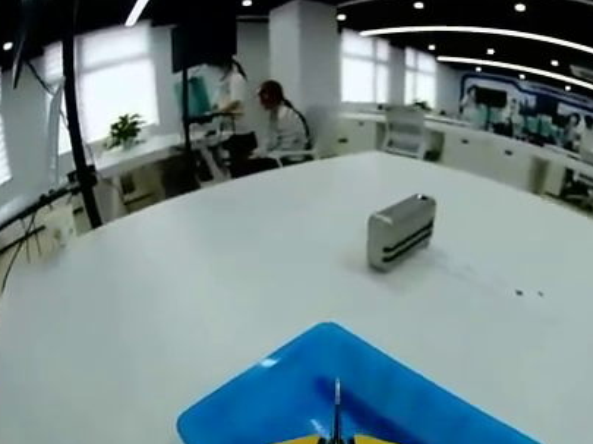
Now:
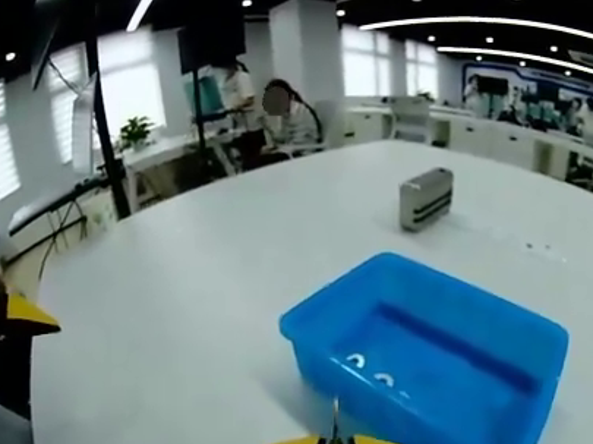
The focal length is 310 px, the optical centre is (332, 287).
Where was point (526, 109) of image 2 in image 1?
[523, 122]
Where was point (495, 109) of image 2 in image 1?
[492, 120]
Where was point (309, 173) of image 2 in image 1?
[289, 188]
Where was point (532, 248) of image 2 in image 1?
[521, 295]
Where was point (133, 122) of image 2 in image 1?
[124, 119]
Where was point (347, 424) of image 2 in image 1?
out of view
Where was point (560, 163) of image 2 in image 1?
[555, 179]
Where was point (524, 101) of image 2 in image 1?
[522, 114]
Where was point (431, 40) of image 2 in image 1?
[431, 49]
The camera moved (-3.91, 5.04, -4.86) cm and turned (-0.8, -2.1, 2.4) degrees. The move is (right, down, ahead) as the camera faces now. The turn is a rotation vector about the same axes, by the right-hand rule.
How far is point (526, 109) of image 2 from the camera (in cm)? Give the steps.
In image 1: (523, 122)
Lens distortion: too large to triangulate
Depth by eye ≈ 384.6 cm
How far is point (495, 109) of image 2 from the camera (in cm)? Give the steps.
In image 1: (492, 120)
Lens distortion: too large to triangulate
Depth by eye ≈ 411.9 cm
